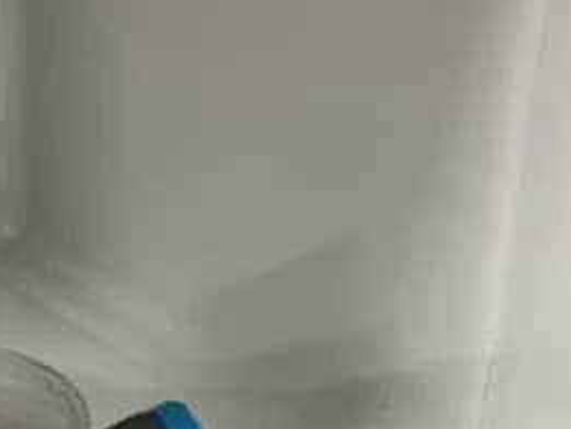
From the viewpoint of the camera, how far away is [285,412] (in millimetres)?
204

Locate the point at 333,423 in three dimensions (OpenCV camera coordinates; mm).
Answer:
(10, 42, 198)

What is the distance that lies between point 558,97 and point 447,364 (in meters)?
0.052

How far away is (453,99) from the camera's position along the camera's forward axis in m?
0.176

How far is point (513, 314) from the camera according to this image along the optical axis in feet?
0.553

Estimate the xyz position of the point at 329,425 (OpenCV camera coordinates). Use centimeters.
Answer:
(0.9, 4.3, 19.7)

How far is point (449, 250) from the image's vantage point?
0.179 metres

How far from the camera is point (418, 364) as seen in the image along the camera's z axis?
18.6 cm

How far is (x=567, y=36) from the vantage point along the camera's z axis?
0.156 metres

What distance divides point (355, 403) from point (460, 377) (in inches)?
1.11

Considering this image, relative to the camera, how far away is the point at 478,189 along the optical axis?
17.3 centimetres

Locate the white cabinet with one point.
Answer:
(270,68)

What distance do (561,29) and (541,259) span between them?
0.036m

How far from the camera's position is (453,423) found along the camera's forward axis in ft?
0.591
